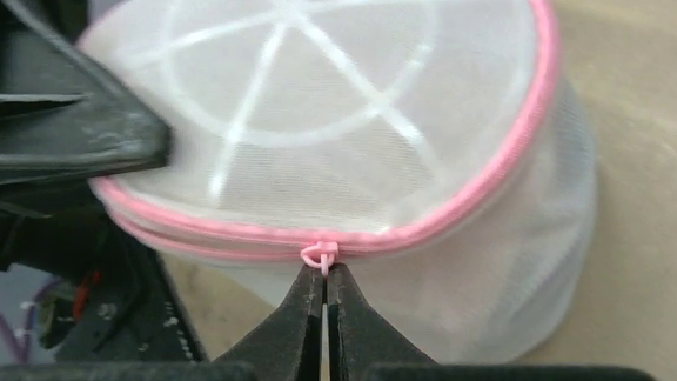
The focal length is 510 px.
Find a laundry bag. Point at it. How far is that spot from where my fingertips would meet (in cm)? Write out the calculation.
Where the fingertips would meet: at (325, 273), depth ~ 15.0 cm
Laundry bag: at (340, 60), depth ~ 15.4 cm
Forward = object depth - fingertip depth = 15.4 - 15.0 = 0.4 cm
Right of the fingertips ~ 0.5 cm
Down from the fingertips ~ -6.4 cm
Total distance = sqrt(forward**2 + right**2 + down**2) = sqrt(0.4**2 + 0.5**2 + (-6.4)**2) = 6.4 cm
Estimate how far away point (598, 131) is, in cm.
23.2
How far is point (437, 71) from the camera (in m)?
0.151
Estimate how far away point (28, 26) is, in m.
0.173
